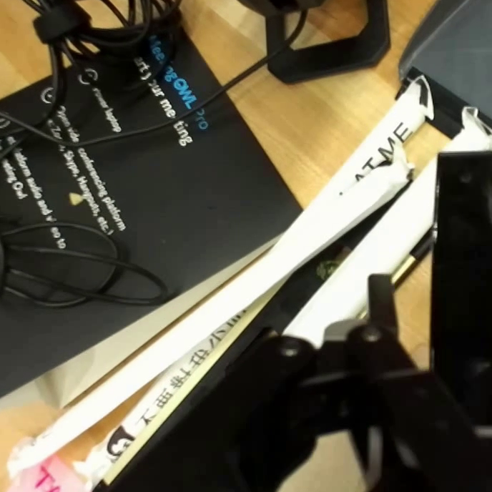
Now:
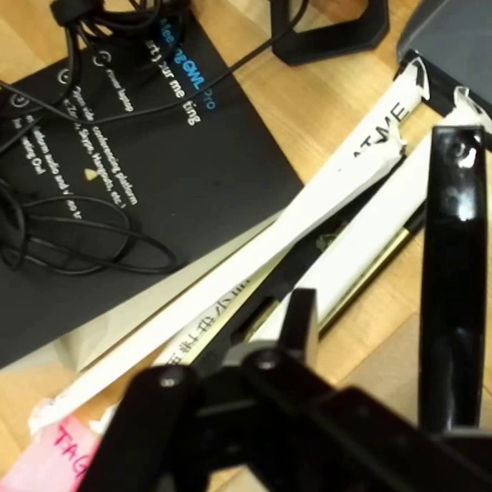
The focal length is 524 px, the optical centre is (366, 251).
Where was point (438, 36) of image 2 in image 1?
[442, 54]
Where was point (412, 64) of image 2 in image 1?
[415, 83]
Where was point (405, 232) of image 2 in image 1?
[411, 258]
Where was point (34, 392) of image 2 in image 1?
[14, 431]
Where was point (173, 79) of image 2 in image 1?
[163, 97]
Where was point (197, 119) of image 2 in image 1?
[189, 139]
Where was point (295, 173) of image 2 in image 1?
[293, 196]
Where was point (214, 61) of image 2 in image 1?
[207, 80]
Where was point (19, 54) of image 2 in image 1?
[0, 72]
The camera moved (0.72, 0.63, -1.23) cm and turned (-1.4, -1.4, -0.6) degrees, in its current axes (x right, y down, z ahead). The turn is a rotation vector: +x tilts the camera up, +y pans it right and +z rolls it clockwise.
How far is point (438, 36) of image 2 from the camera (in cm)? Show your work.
Match in image 1: (442, 54)
Lens distortion: small
With the camera's turn undone = (442, 54) rotated by (1.4, 1.4, 0.6) degrees = (458, 39)
Parallax in x = 458 − 438 = 20 px
Pixels from centre = 458 − 366 = 92 px
Depth = (focal length × move right − pixels from centre × move ahead) / parallax = (524 × 0.72 − 92 × (-1.23)) / 20 = (377.28 − (-113.16)) / 20 = 490.44 / 20 = 24.5 cm
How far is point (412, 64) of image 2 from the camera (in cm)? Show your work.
Match in image 1: (415, 83)
Lens distortion: small
With the camera's turn undone = (415, 83) rotated by (1.4, 1.4, 0.6) degrees = (430, 69)
Parallax in x = 430 − 412 = 18 px
Pixels from centre = 430 − 366 = 64 px
Depth = (focal length × move right − pixels from centre × move ahead) / parallax = (524 × 0.72 − 64 × (-1.23)) / 18 = (377.28 − (-78.72)) / 18 = 456 / 18 = 25.3 cm
